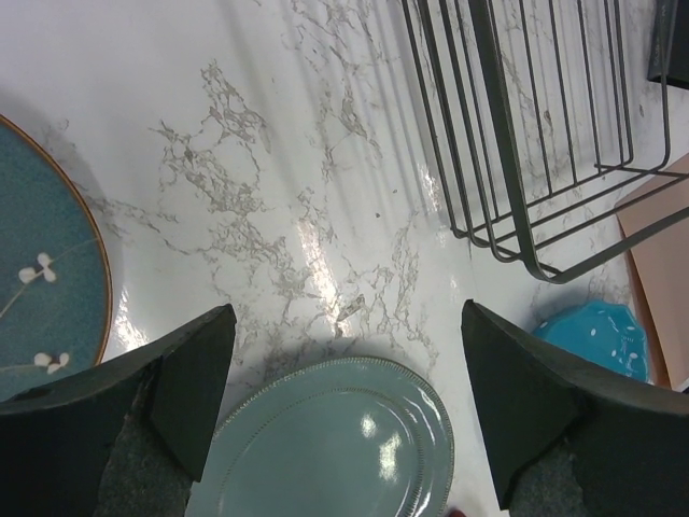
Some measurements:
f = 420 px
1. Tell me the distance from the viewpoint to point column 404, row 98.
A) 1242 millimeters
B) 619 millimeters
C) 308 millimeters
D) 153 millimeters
C
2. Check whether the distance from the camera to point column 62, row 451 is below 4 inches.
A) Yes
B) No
A
